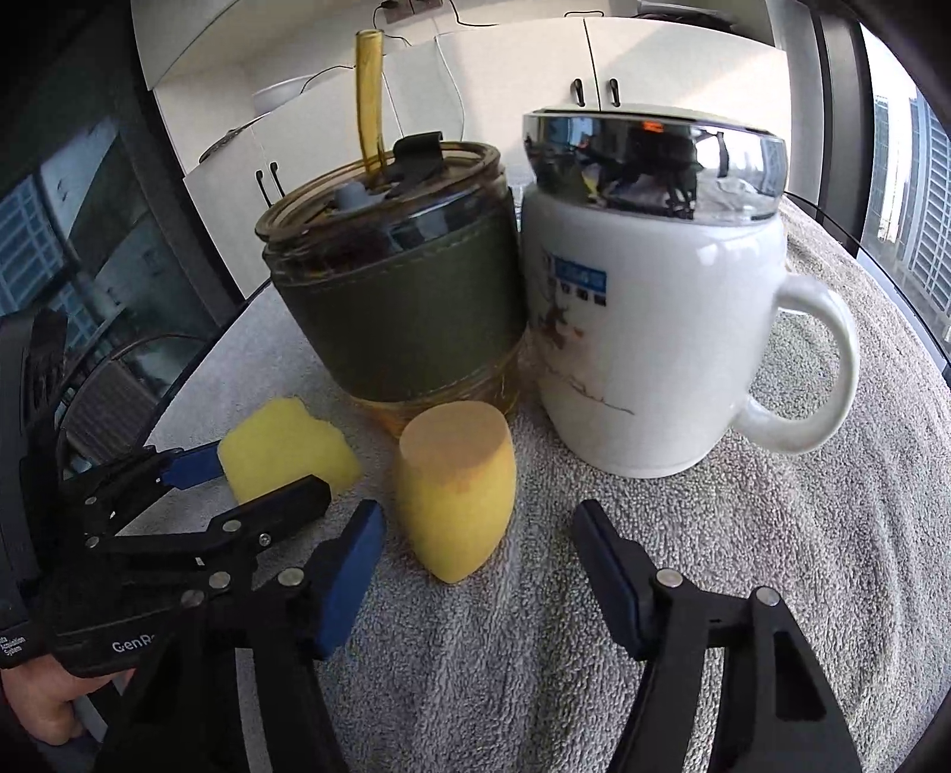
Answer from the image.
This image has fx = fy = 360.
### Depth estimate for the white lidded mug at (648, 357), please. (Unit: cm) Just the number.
8.3

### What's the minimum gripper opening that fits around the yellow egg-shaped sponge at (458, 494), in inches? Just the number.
1.4

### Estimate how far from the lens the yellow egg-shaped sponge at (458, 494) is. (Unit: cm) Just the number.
9.8

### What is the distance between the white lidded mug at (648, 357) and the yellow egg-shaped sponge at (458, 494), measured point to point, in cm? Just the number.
6.2

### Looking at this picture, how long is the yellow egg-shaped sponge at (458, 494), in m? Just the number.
0.059

